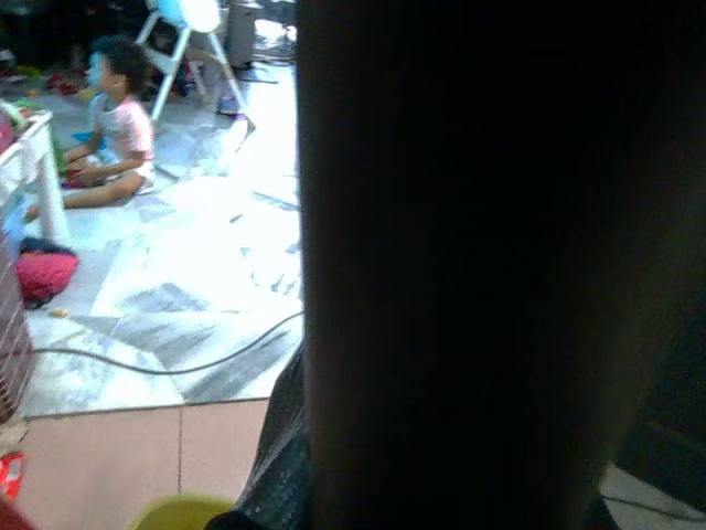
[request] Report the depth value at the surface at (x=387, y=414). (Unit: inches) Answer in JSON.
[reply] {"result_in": 2.7}
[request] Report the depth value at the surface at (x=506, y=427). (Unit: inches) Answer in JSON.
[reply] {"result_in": 2.6}
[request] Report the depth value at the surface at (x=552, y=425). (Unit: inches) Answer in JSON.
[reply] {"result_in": 2.6}
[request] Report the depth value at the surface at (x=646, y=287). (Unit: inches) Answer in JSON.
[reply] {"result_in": 2.4}
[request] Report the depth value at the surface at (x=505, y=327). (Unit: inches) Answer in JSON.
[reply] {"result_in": 2.4}
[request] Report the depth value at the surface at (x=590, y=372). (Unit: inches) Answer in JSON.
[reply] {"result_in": 2.5}
